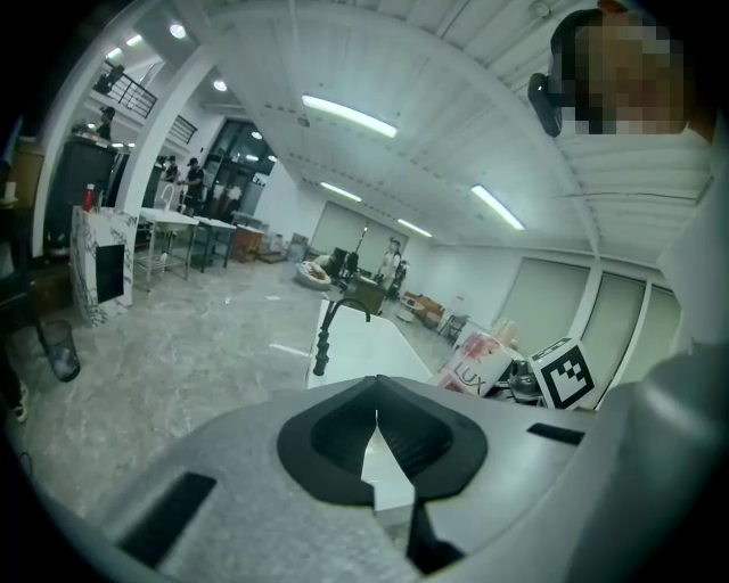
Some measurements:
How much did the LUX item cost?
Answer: The photo can't show what it cost.
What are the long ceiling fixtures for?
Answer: Lighting the room.
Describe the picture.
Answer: A fisheye view past a gripper shows a large white room with a shiny grey floor, tables, ceiling lights, several people in the background and a person with a blurred face close by at the upper right.
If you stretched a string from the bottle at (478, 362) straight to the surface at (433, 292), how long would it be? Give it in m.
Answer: 5.92 m
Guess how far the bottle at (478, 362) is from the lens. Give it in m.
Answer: 0.18 m
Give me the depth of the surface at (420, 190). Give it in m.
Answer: 3.43 m
